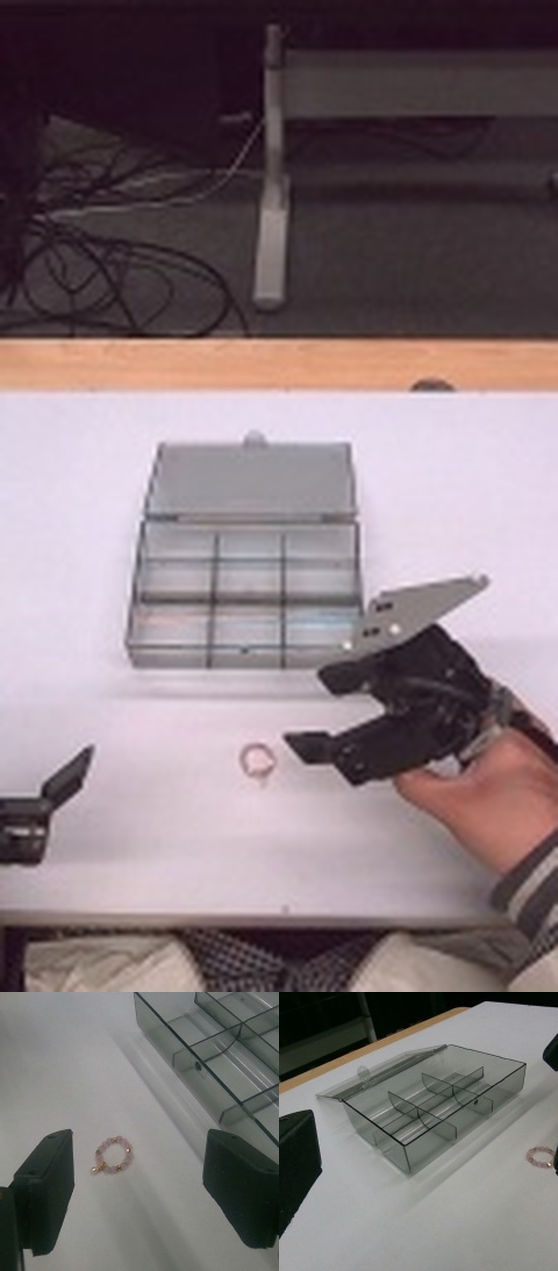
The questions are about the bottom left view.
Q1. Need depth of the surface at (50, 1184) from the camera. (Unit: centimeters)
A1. 6.7 centimeters

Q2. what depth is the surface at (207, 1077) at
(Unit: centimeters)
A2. 16.2 centimeters

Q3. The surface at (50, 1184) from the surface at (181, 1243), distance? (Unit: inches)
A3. 4.4 inches

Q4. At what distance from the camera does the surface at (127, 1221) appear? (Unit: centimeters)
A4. 16.0 centimeters

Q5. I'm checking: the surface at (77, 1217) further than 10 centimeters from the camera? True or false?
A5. true

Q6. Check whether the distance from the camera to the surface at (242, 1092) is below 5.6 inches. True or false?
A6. false

